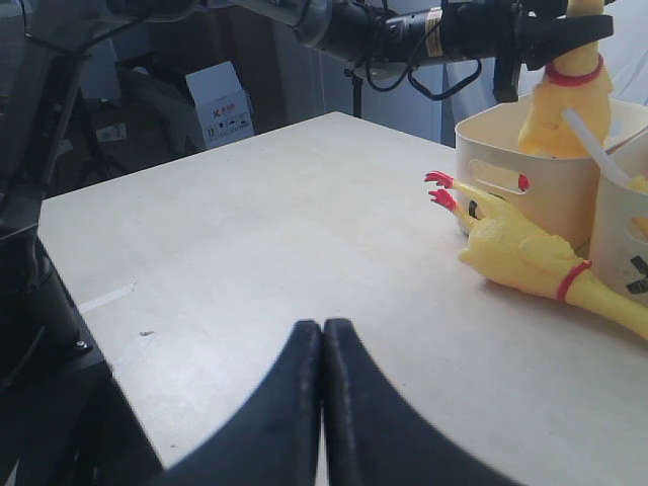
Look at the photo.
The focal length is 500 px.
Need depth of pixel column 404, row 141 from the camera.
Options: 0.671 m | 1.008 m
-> 1.008 m
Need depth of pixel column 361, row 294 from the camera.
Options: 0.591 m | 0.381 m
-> 0.591 m
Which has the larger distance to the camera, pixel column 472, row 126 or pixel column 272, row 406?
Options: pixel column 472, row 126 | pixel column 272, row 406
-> pixel column 472, row 126
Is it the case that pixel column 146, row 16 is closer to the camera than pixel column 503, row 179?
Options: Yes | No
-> Yes
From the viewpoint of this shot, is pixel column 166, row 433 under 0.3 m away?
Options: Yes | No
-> No
